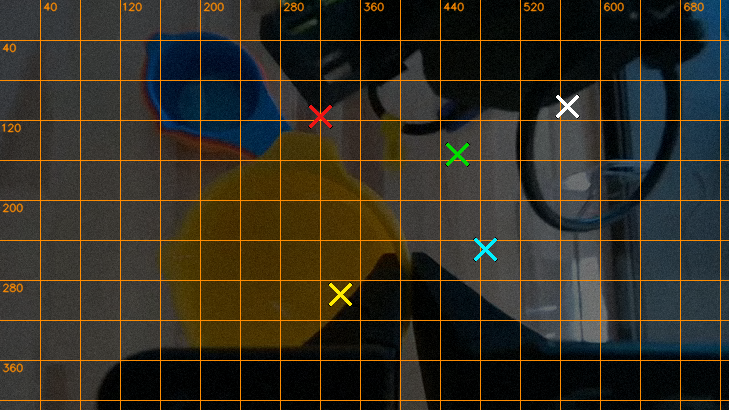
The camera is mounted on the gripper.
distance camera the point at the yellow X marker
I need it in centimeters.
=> 12.8 centimetres or so.
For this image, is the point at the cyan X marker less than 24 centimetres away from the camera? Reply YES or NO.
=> NO
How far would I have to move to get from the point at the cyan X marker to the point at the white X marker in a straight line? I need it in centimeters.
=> About 22.8 centimetres, straight-line.
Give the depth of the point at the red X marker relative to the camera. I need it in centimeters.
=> That's 35.2 centimetres.
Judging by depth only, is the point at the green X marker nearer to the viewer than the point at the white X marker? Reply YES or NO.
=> YES
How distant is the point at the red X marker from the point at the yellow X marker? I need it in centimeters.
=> Approximately 25.6 centimetres.
